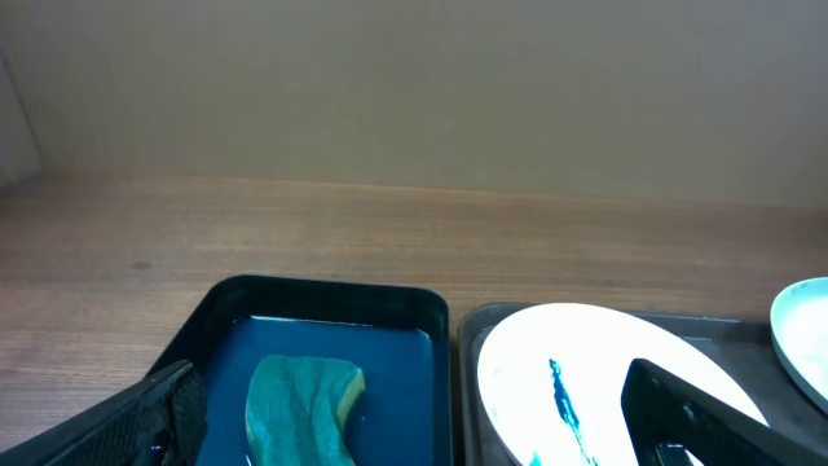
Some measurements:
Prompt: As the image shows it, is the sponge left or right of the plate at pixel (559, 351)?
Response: left

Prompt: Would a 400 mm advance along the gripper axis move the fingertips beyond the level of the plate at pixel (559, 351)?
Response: yes

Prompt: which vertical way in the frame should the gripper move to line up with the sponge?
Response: down

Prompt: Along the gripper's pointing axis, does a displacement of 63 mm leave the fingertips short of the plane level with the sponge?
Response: yes

